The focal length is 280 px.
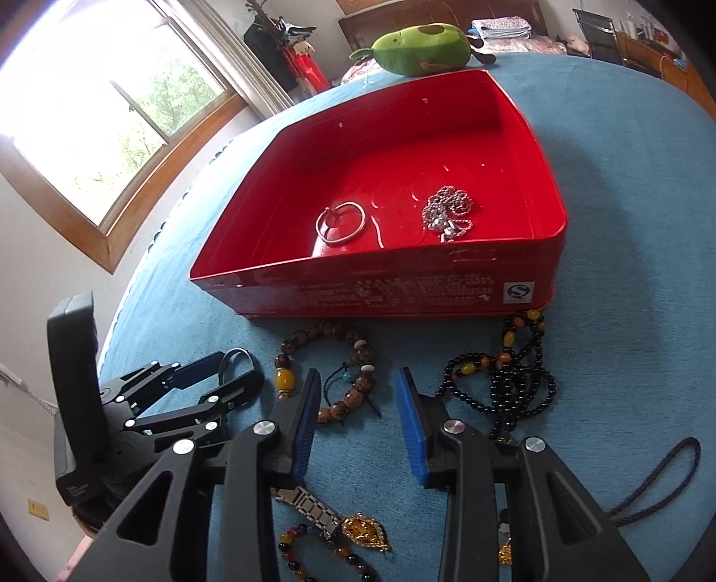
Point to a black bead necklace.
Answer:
(505, 381)

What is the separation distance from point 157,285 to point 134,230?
1.03 metres

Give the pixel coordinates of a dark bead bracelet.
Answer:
[322, 559]

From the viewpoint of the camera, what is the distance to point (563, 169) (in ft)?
0.52

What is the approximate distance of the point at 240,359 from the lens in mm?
216

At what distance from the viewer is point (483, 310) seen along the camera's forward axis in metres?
0.13

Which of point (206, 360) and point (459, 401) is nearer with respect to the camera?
point (459, 401)

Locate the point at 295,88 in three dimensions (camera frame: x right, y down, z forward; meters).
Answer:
(-0.509, -1.773, 1.690)

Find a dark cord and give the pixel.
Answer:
(662, 474)

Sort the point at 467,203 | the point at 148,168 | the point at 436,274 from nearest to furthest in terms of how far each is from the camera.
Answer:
the point at 436,274 < the point at 467,203 < the point at 148,168

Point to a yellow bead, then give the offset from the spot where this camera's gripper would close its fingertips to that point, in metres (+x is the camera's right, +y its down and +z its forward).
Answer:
(284, 380), offset (-0.050, 0.014, 0.045)

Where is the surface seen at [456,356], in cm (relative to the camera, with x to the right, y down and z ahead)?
(5.4, 2.8, 14.3)

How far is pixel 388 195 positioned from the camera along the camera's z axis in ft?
0.75

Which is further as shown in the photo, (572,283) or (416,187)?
(416,187)

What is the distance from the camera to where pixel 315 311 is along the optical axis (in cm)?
18.0

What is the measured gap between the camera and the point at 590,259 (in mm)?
125

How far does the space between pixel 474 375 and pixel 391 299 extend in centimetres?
6.0

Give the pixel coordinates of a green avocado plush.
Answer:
[420,43]

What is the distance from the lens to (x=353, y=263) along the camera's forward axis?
121 millimetres

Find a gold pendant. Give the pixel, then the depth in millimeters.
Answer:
[365,530], 112 millimeters

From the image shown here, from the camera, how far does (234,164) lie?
52.5cm

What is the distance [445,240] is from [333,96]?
54.7 cm

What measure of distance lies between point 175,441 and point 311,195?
0.870 feet
